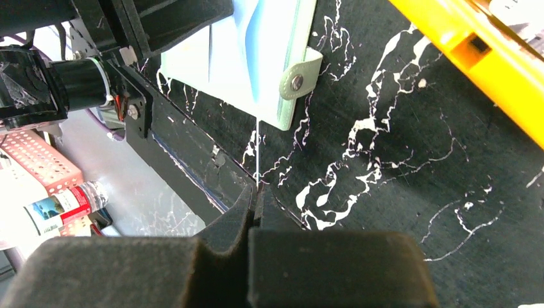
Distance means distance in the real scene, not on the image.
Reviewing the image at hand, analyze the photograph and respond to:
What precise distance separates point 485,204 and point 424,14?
0.125 meters

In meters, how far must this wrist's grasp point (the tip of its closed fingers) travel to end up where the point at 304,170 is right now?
0.079

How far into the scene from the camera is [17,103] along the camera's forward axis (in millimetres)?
282

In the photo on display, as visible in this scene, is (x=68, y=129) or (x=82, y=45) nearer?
(x=82, y=45)

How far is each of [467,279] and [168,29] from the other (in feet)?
0.798

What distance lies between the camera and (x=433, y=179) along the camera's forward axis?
16.2 cm

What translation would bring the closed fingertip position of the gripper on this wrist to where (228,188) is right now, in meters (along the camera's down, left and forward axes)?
(0.017, 0.040, 0.150)

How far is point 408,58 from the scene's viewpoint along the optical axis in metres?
0.149

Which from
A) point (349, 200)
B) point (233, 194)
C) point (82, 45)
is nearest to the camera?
point (349, 200)

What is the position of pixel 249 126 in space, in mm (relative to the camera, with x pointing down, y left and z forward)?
(-26, 20, 243)

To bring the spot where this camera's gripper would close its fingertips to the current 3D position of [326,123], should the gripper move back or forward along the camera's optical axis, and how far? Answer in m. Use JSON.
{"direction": "forward", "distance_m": 0.045}

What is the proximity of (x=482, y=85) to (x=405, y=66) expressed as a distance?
3.45 inches

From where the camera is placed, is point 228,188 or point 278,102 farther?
point 228,188

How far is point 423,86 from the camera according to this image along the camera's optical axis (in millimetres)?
150

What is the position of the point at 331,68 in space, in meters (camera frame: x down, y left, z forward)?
(-0.057, -0.038, 0.179)

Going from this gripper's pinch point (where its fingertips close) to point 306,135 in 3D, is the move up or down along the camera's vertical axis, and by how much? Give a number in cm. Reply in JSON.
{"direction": "up", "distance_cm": 3.3}

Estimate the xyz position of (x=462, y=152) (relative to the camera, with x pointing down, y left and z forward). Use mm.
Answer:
(-2, -102, 148)

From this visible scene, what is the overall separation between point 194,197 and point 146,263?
32.6 cm

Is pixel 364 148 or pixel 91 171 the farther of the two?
pixel 91 171

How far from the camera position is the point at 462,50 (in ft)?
0.236

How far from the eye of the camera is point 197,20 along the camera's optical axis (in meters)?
0.187

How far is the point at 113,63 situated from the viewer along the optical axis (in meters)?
0.360

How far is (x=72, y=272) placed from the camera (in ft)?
0.099

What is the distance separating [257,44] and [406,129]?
0.116m

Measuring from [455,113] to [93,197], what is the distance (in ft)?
2.076

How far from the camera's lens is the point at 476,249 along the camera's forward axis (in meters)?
0.161

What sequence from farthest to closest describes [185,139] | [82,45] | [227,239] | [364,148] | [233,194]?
[82,45] > [185,139] > [233,194] > [364,148] > [227,239]
